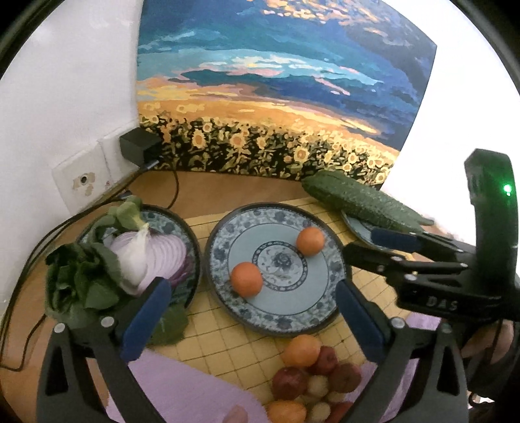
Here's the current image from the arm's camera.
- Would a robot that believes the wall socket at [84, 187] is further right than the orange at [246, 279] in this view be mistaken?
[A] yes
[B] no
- [A] yes
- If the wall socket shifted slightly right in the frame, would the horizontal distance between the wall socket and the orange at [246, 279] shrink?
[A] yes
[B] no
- [A] yes
